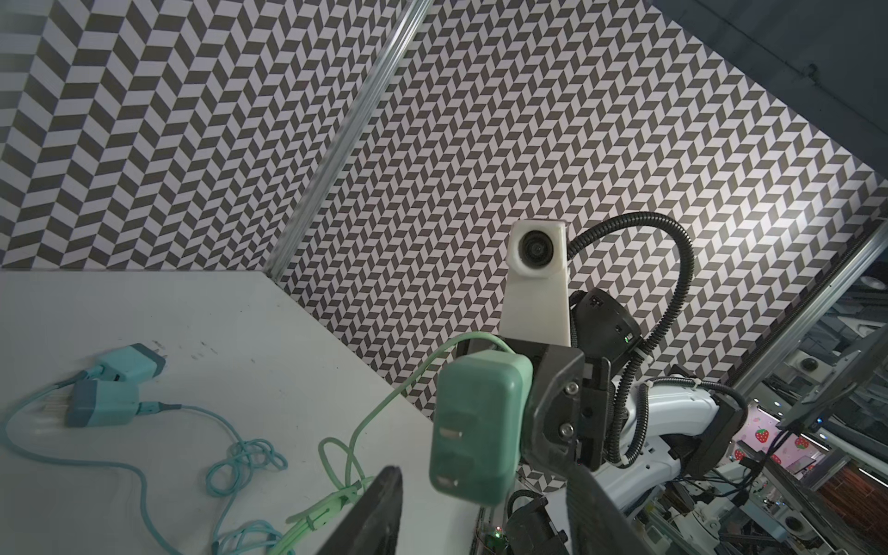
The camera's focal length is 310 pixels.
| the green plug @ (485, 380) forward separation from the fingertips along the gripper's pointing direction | 0.8 in |
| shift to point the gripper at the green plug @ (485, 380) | right 0.1 in, up 0.8 in |
